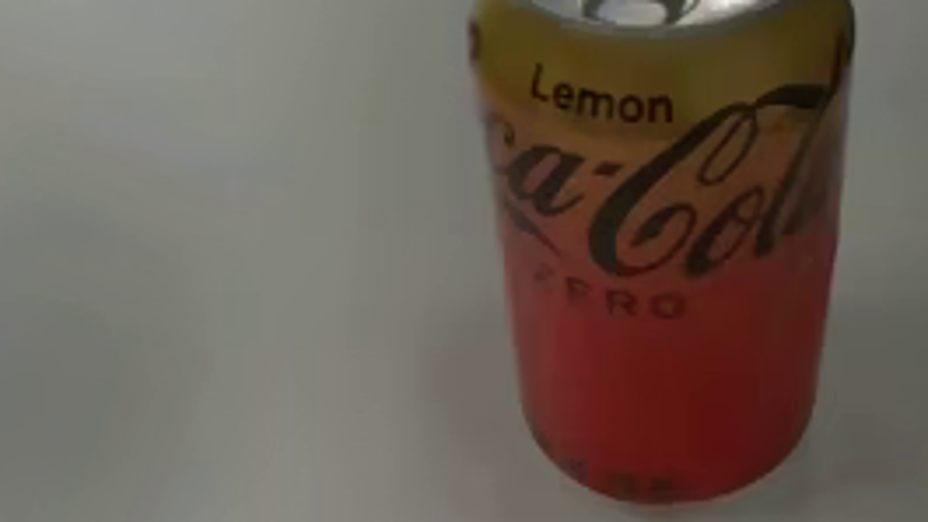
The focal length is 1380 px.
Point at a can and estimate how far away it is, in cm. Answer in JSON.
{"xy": [667, 92], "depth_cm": 21.2}
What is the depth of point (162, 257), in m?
0.355
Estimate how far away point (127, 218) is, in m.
0.366
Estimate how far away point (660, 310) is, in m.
0.245
